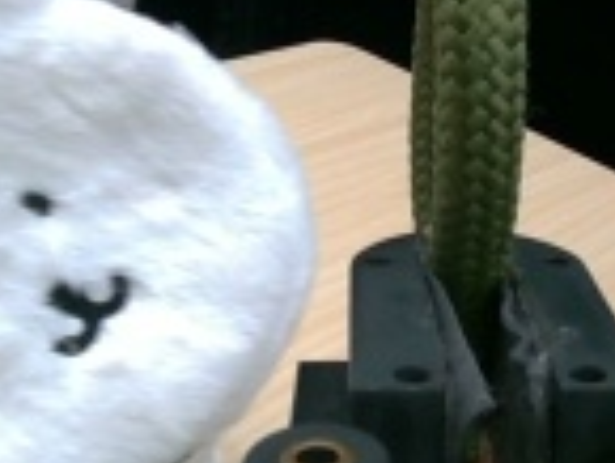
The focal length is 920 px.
- Please determine how far apart the spot at [324, 460] and the spot at [57, 324] are. (Unit: m) No need to be exact.
- Approximately 0.17 m.
- How far away from the viewer does the spot at [218, 286] sit in m? No need to be exact.
- Approximately 0.24 m.
- Judge whether the spot at [57, 324] lies more than 0.1 m away from the camera. (Y/N)
- Y.
- If I'm looking through this camera, how far away is the spot at [583, 316] in m? No need to be exact.
- Approximately 0.09 m.
